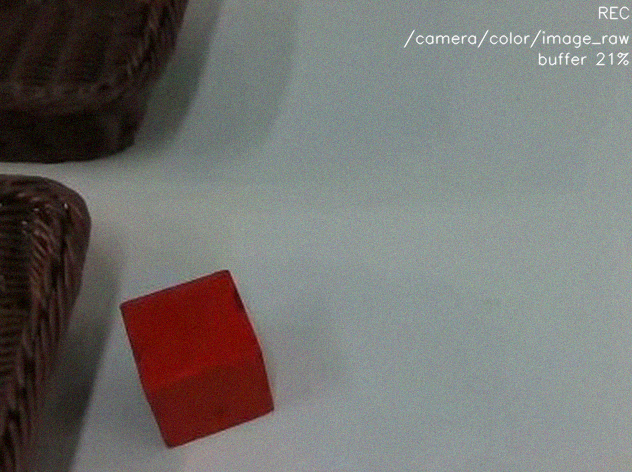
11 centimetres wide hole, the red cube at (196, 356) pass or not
Yes.
